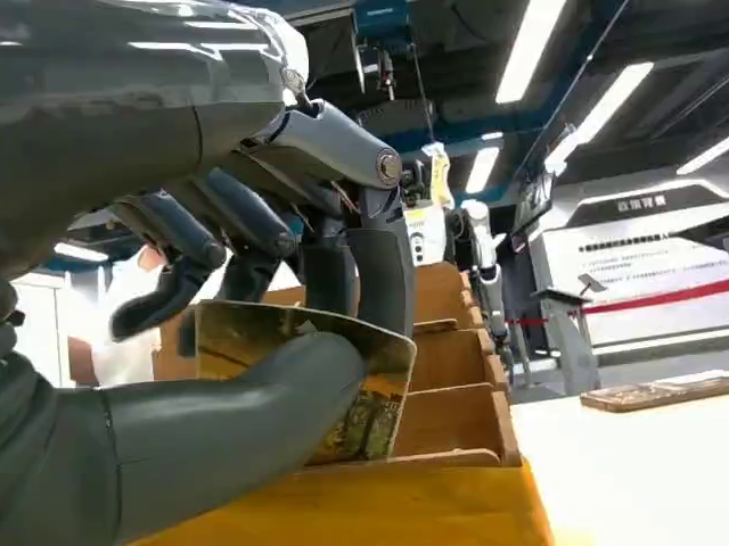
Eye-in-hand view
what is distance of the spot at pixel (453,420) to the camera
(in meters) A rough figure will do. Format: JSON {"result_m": 0.2}
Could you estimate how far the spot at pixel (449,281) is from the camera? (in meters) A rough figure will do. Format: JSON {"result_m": 0.3}
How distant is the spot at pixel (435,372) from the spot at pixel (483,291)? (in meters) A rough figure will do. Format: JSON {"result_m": 1.7}
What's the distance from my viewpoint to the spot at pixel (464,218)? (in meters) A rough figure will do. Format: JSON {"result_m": 1.9}
